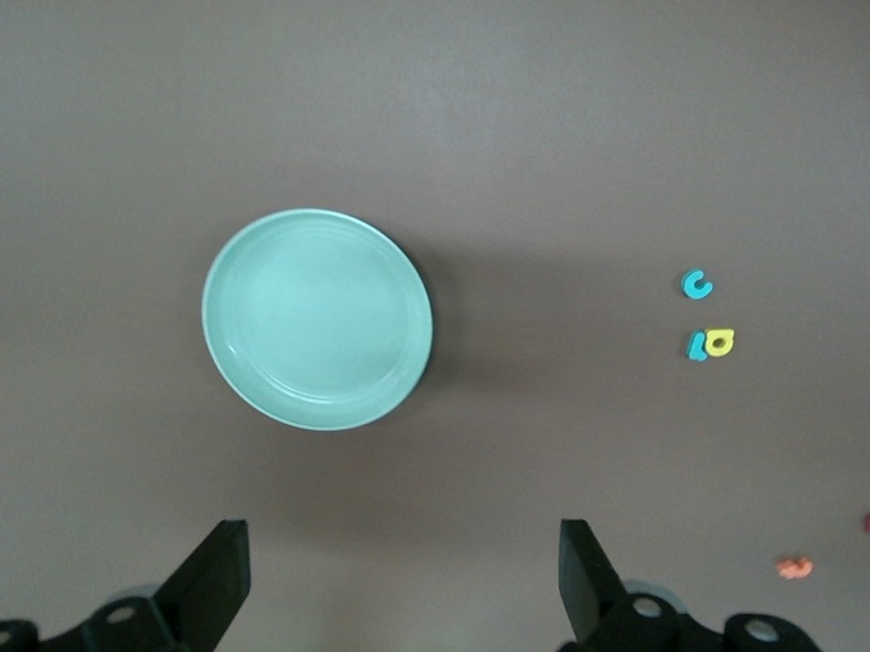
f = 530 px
Where do I need to move, side to side and up and down, to be pointing at the pale mint-green plate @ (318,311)?
10 centimeters to the left, 5 centimeters up
Give the along-axis distance from the fingertip plane to the pale mint-green plate.
31 centimeters
